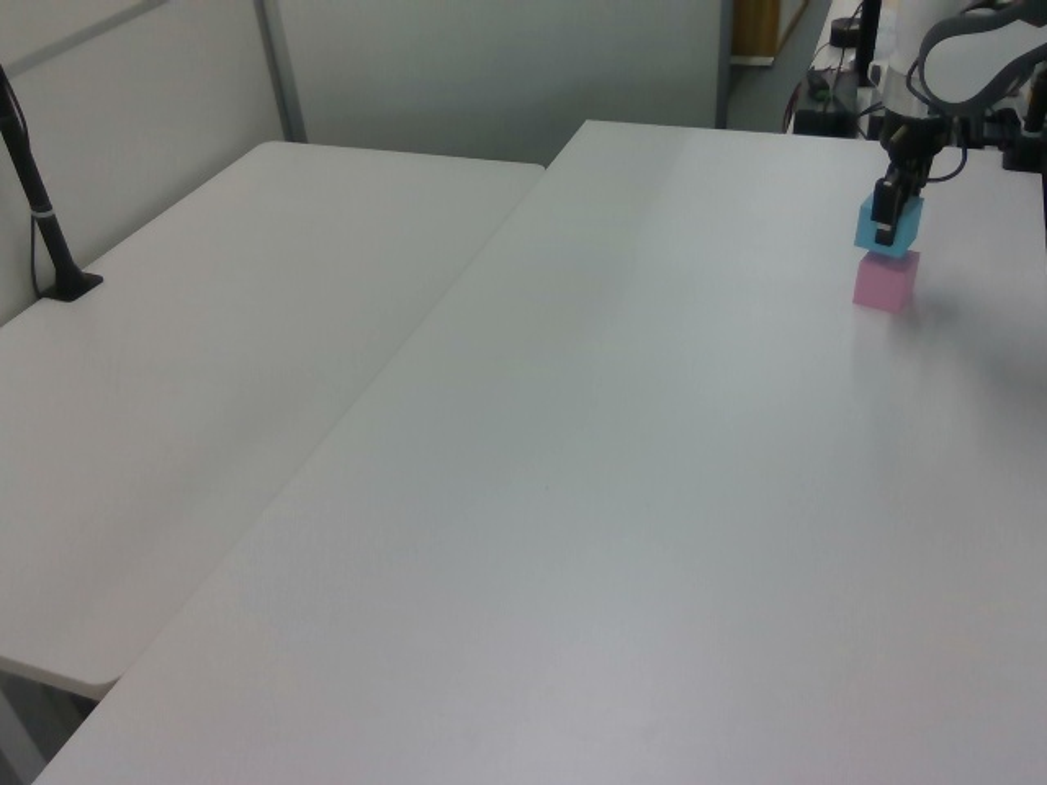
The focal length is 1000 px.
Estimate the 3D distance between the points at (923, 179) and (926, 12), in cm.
23.8
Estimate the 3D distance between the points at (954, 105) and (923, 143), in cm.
15.8
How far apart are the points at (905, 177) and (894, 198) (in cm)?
3.3
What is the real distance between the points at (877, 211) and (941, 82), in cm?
23.5
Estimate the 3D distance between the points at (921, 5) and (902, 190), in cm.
23.1
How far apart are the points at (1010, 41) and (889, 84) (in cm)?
20.9
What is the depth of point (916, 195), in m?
1.295
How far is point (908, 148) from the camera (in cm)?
119.8
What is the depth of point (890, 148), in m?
1.213
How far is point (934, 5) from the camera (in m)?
1.084
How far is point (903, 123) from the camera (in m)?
1.187
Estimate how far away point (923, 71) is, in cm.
104.2
